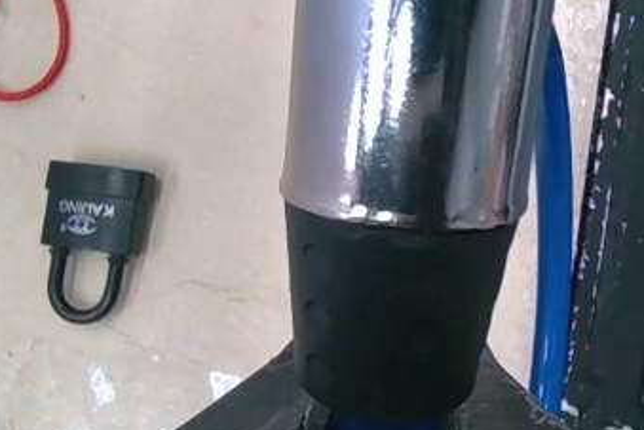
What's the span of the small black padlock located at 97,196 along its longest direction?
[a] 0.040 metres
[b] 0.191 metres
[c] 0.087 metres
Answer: [c]
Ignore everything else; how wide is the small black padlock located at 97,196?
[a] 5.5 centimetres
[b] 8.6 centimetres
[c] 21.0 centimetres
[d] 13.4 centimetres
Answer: [a]
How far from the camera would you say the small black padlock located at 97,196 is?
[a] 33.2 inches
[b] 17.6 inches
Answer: [b]
